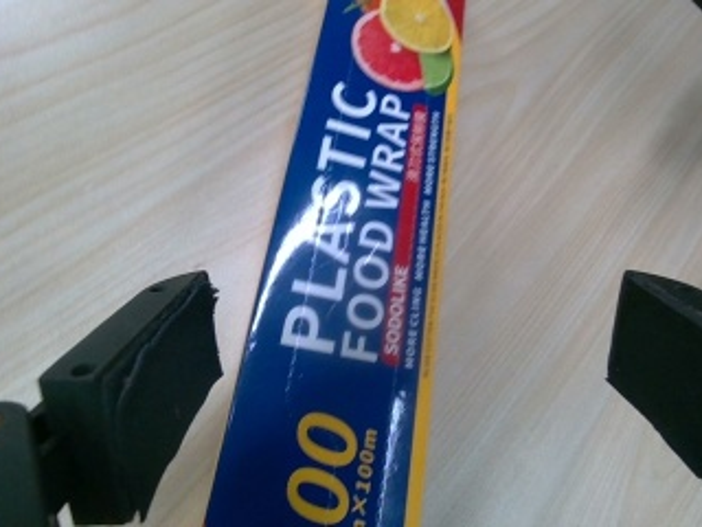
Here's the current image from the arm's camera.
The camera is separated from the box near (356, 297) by 16.7cm.
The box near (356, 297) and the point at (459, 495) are 8.3cm apart.
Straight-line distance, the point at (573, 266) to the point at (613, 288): 2.3cm.
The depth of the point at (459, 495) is 17.3cm.
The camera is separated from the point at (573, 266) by 22.1cm.
